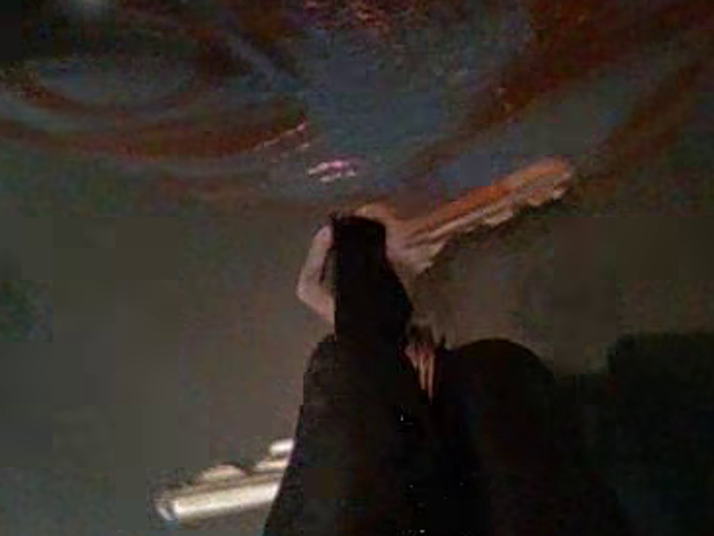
Out of pixel 18,472 and pixel 562,509, which is closer in?
[A] pixel 18,472 [B] pixel 562,509
[B] pixel 562,509
What's the depth to pixel 341,519?
[A] 4.2 centimetres [B] 6.1 centimetres [C] 2.0 centimetres [D] 2.9 centimetres
[B] 6.1 centimetres
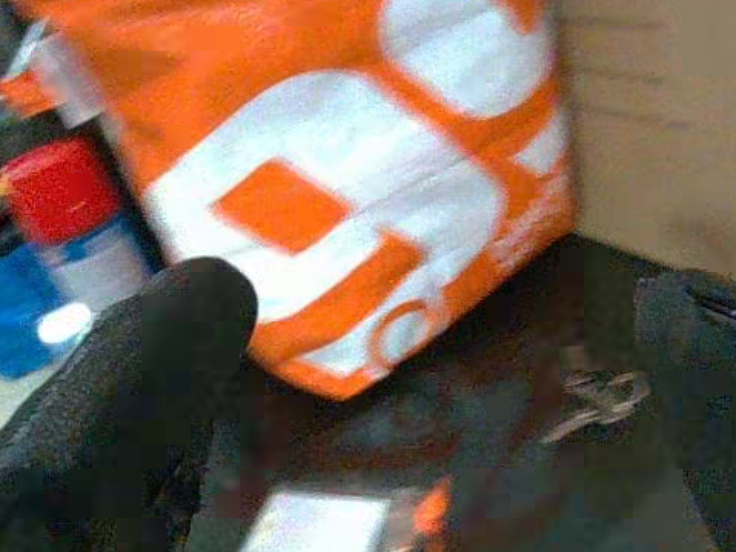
Out of pixel 424,279 and pixel 679,388, which is closer in?
[A] pixel 424,279 [B] pixel 679,388
[B] pixel 679,388
What's the depth to pixel 709,208?
[A] 18.7 centimetres [B] 42.1 centimetres [C] 28.0 centimetres [D] 12.4 centimetres
[B] 42.1 centimetres
